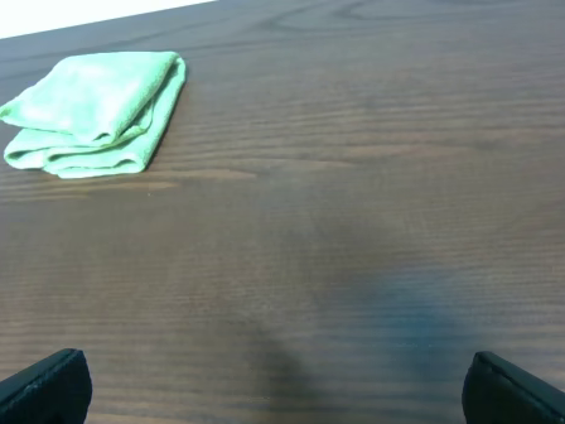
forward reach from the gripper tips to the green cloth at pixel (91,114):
29.1 centimeters
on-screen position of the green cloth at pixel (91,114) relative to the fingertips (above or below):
Above
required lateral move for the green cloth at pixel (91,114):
Left
